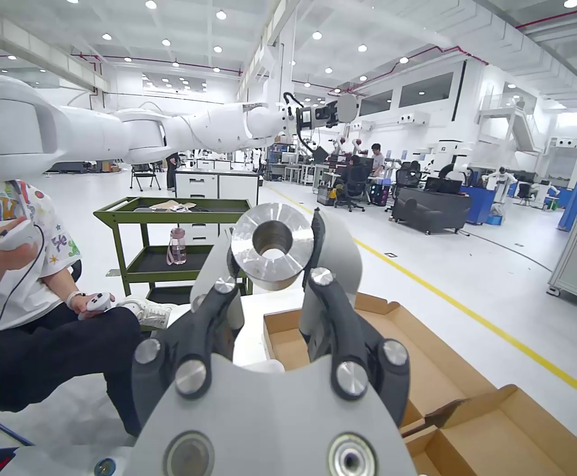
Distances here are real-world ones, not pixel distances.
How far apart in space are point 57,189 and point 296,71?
627.3 centimetres

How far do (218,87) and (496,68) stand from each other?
23.060 ft

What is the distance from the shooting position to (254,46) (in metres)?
5.112

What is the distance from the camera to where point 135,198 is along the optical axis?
46.42 inches

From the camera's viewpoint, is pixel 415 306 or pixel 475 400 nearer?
pixel 475 400

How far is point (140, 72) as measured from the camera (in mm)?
6037

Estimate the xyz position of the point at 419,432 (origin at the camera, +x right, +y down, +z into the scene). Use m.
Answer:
(0.222, 0.327, 0.307)

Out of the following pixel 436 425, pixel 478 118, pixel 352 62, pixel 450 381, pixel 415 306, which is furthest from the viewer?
pixel 352 62

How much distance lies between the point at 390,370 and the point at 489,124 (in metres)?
6.559

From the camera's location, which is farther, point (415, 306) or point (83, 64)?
point (83, 64)

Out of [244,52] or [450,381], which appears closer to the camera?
[450,381]

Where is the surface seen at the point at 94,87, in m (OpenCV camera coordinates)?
(-5.181, -3.905, 5.689)

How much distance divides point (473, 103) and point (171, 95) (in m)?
7.797

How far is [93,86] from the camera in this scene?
5.635 meters

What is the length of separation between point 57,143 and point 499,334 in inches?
88.71

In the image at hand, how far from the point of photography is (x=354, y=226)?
3.312 meters

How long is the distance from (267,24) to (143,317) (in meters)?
5.593

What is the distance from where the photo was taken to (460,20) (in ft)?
9.407

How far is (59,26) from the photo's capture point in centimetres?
403.0

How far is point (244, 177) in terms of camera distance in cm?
183.1

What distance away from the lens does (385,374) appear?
0.061 m

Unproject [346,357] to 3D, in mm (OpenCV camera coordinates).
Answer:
(19, 38, 61)

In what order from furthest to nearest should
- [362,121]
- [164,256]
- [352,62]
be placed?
1. [362,121]
2. [352,62]
3. [164,256]
